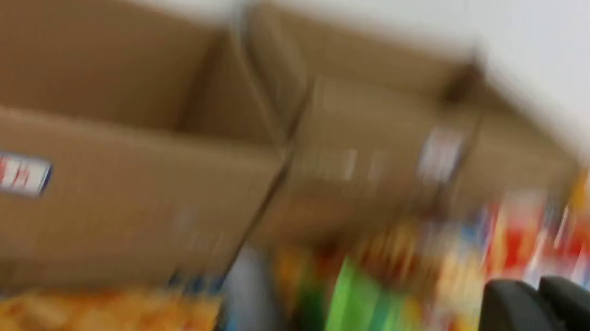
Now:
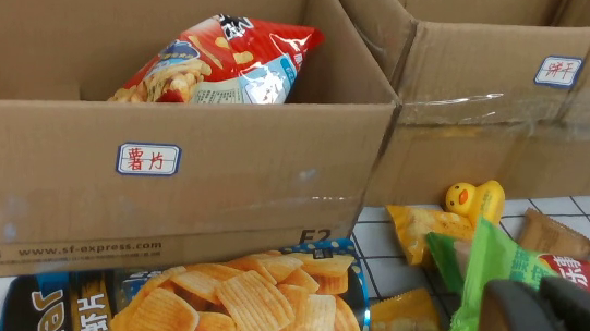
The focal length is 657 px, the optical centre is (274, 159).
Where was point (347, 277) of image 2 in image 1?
[214, 319]
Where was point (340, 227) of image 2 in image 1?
[216, 268]
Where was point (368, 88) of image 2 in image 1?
[259, 139]
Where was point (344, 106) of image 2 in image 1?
[235, 145]
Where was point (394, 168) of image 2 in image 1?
[276, 221]
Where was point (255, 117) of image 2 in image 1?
[142, 141]
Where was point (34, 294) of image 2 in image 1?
out of view
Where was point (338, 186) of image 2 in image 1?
[218, 229]
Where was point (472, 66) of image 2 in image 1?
[362, 129]
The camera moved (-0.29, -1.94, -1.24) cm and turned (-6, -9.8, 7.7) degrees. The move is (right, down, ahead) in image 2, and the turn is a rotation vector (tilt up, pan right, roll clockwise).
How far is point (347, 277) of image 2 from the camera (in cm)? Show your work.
In image 1: (214, 319)
Lens distortion: small
With the camera's turn undone = (214, 319) rotated by (6, 9.8, -7.7) degrees = (344, 247)
Shift in y = 247 - 277 = -30 px
Pixels from centre = 247 - 159 = 88 px
Depth = (focal length × move down - pixels from centre × move ahead) / shift = (657 × (-1.94) - 88 × (-1.24)) / (-30) = (-1274.58 - (-109.12)) / (-30) = -1165.46 / (-30) = 38.8 cm
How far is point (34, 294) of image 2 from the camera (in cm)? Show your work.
In image 1: out of view, so can't triangulate
Estimated depth ≈ 44.6 cm
